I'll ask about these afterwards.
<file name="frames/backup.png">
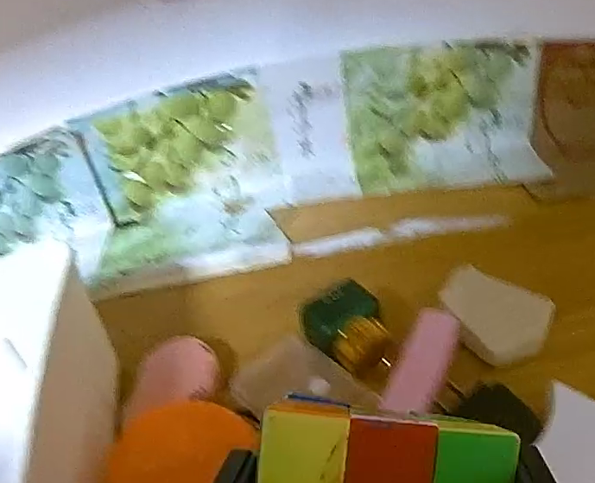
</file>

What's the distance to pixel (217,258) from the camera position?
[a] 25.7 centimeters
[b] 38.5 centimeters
[b]
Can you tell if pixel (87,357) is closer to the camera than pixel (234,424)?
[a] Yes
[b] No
[b]
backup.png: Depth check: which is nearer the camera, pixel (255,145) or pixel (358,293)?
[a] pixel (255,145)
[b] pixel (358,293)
[b]
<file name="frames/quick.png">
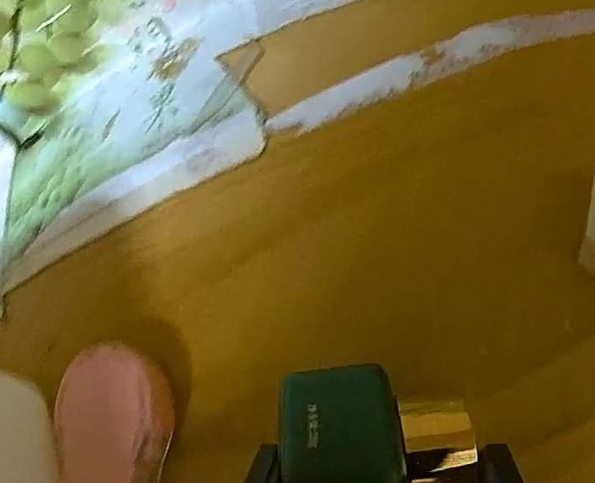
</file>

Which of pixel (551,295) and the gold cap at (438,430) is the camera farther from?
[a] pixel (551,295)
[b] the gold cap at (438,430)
[a]
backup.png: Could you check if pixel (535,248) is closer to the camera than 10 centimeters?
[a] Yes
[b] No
[b]
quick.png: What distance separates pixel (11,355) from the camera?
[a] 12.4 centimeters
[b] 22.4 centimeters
[b]
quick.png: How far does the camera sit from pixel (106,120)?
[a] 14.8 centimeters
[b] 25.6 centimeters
[b]
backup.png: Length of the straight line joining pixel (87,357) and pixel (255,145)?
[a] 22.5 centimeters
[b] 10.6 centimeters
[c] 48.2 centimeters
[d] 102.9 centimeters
[a]
